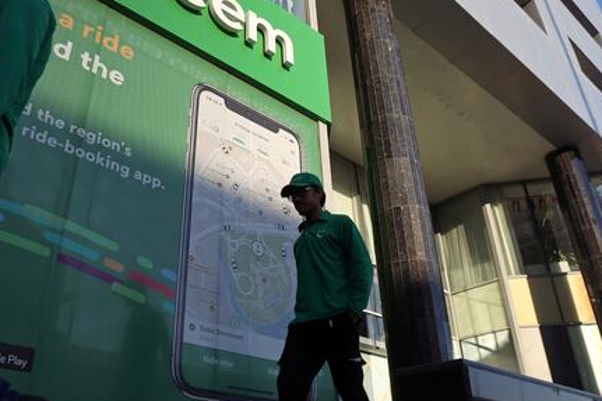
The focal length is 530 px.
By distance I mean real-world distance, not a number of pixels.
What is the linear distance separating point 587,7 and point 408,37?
1129cm

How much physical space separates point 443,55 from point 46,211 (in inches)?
317

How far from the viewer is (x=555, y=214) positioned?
13.5 meters

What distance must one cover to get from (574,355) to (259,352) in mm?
10335

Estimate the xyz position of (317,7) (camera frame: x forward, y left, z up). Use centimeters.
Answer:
(849, -20, 295)

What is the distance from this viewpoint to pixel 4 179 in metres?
2.73

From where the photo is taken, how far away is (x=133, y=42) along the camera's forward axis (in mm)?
3876

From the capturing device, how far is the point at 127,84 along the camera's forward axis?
365 centimetres

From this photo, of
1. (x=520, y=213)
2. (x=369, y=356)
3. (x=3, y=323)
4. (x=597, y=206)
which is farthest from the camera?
(x=520, y=213)

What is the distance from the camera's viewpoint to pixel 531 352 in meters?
12.0

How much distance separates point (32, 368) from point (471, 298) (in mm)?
12380

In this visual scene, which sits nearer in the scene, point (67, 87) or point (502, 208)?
point (67, 87)

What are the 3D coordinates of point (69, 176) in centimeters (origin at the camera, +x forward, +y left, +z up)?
(304, 139, 14)

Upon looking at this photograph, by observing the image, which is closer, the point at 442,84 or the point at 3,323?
the point at 3,323

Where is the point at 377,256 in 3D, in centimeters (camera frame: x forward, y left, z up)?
(614, -83, -64)

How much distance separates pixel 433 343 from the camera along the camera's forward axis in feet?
17.0

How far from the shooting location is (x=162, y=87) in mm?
3887

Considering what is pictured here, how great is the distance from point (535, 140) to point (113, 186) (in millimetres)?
10601

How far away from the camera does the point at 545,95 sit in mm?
10430

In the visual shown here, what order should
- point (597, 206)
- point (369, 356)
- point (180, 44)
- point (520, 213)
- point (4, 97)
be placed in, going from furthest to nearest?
point (520, 213)
point (597, 206)
point (369, 356)
point (180, 44)
point (4, 97)

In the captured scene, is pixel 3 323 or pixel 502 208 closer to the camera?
pixel 3 323

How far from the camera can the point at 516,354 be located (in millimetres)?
12100

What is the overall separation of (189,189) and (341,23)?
618 centimetres
